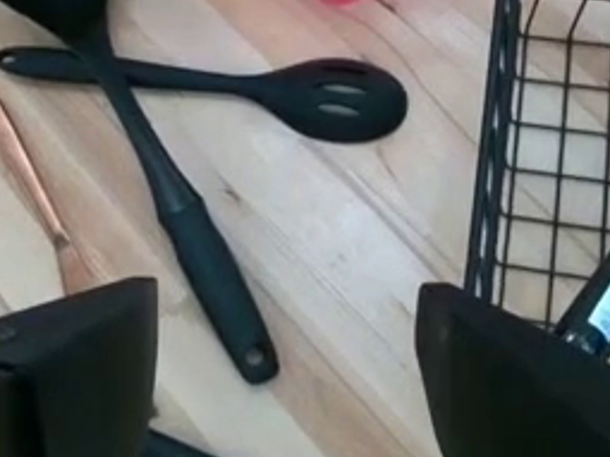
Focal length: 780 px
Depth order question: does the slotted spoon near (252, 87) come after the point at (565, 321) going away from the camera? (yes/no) Yes
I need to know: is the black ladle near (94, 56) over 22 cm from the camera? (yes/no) Yes
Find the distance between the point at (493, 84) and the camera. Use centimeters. 34.2 cm
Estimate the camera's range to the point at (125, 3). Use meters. 0.499 m
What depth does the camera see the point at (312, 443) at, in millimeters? 425 mm
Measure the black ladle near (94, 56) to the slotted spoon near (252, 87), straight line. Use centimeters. 10.2 cm
